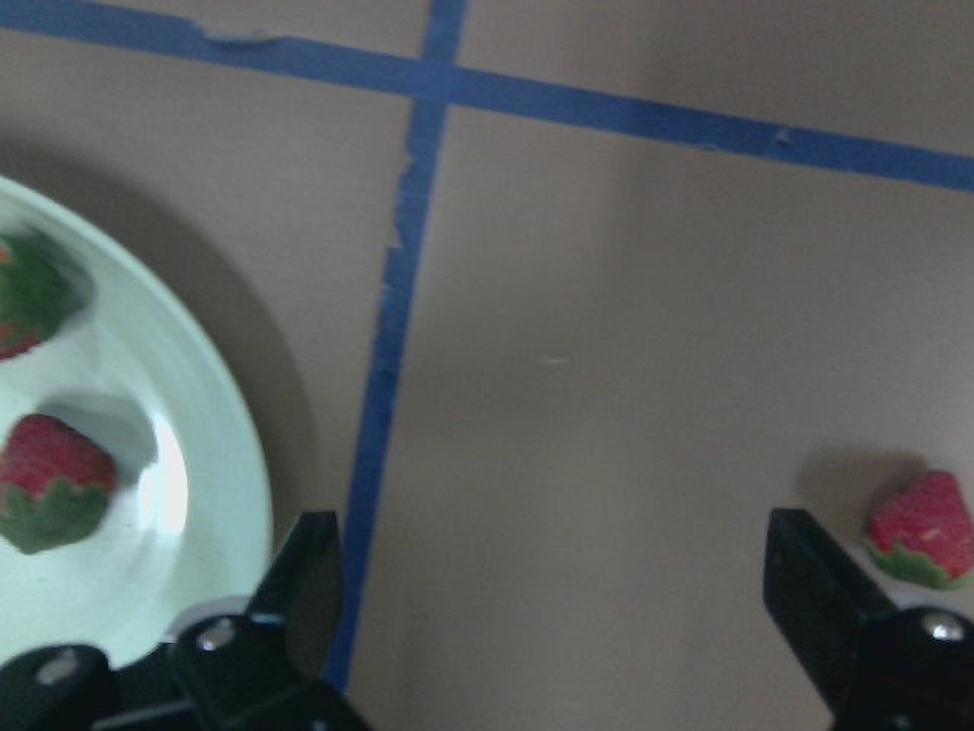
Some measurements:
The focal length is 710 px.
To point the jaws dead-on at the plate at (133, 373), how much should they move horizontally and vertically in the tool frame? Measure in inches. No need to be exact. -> left: 5 in, up: 1 in
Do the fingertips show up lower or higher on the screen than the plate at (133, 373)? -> lower
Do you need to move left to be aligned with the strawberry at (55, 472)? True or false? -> true
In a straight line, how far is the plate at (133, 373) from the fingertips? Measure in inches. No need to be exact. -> 5 in
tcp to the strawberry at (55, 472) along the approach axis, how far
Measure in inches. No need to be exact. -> 1 in
